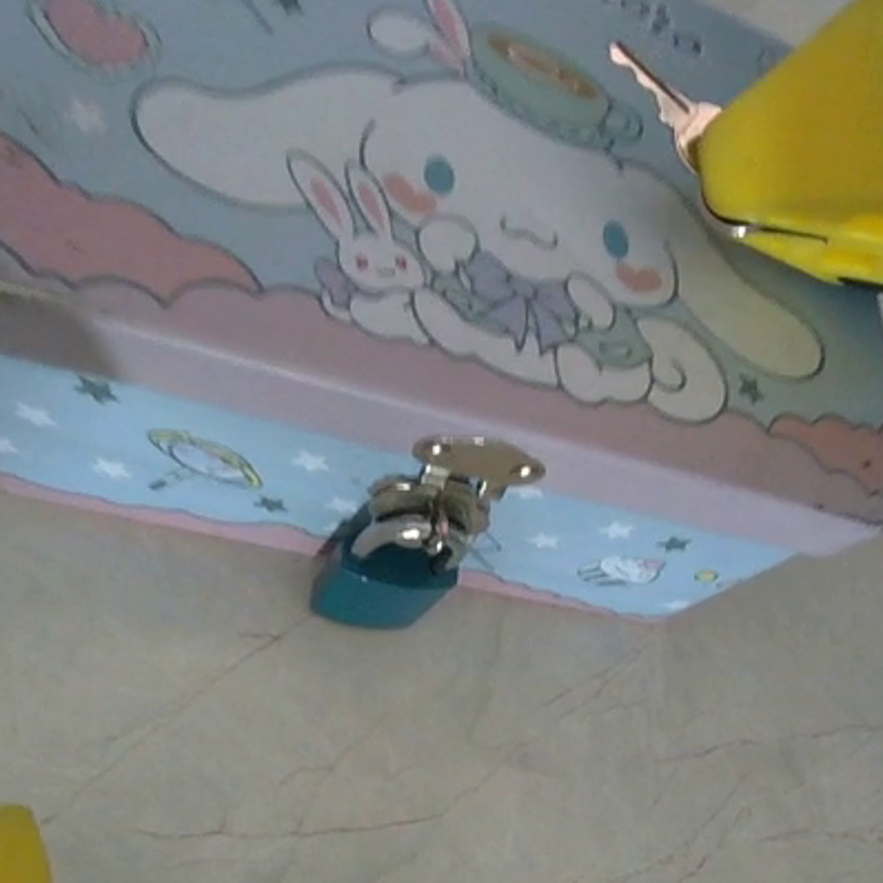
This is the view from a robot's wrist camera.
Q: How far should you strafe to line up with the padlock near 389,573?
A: left: 0.016 metres
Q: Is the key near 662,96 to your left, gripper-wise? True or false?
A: false
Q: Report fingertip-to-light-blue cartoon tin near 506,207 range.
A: around 0.107 metres
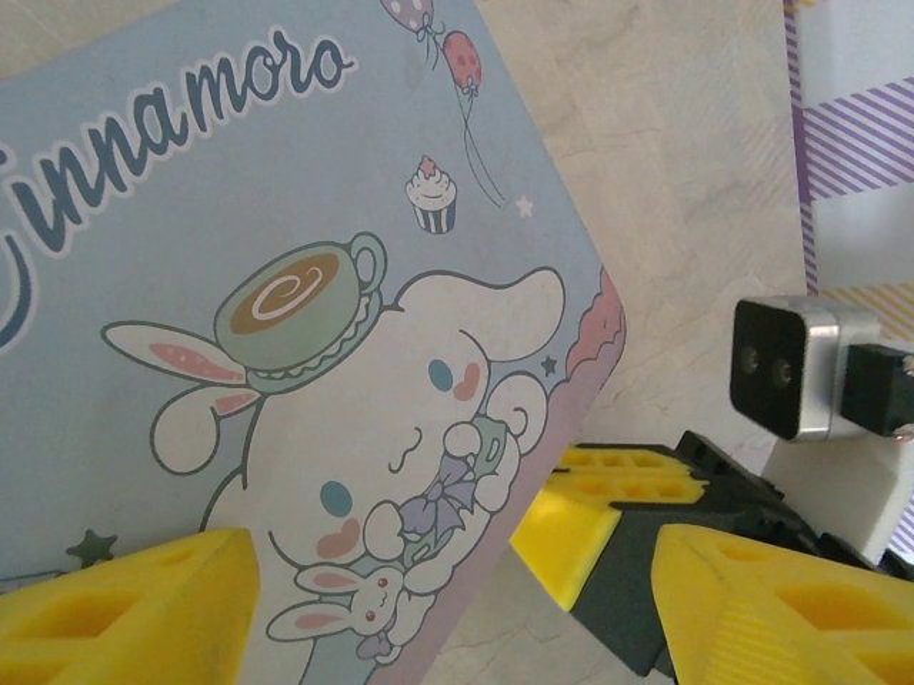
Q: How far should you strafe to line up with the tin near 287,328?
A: left: 0.029 metres
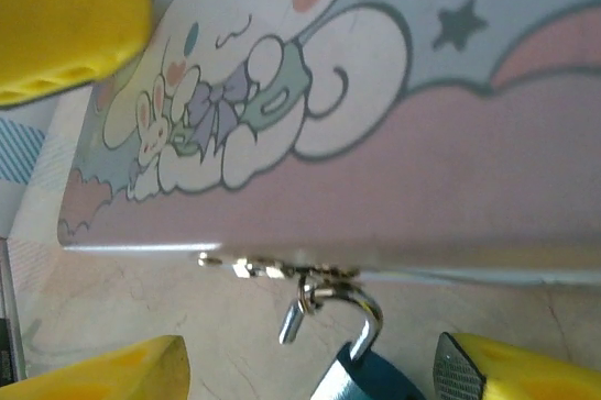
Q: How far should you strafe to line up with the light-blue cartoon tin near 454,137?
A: right: 0.013 metres
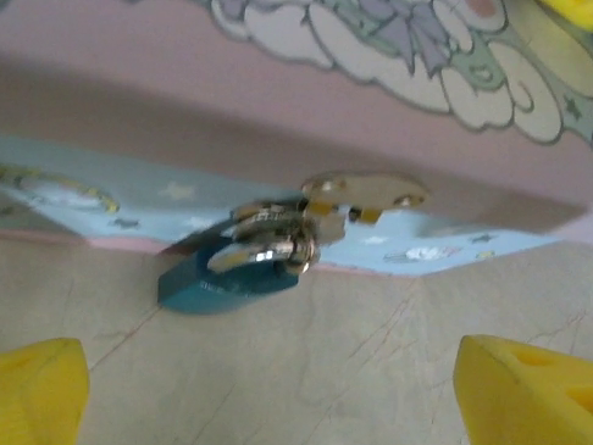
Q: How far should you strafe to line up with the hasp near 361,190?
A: right: 0.014 metres
